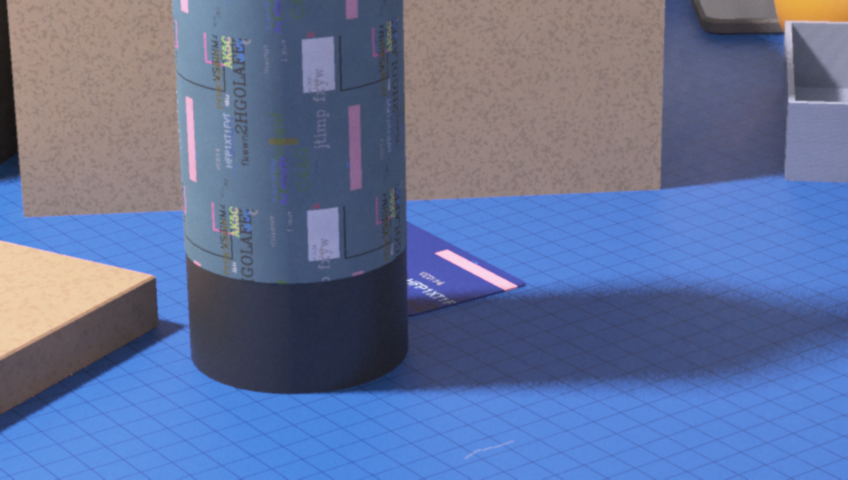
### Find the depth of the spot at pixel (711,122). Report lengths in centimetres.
The camera sees the spot at pixel (711,122) at a depth of 105 centimeters.

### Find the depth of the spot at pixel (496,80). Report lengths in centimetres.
The camera sees the spot at pixel (496,80) at a depth of 95 centimeters.

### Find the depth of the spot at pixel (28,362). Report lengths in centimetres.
The camera sees the spot at pixel (28,362) at a depth of 78 centimeters.

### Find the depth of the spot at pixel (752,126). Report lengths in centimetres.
The camera sees the spot at pixel (752,126) at a depth of 105 centimeters.

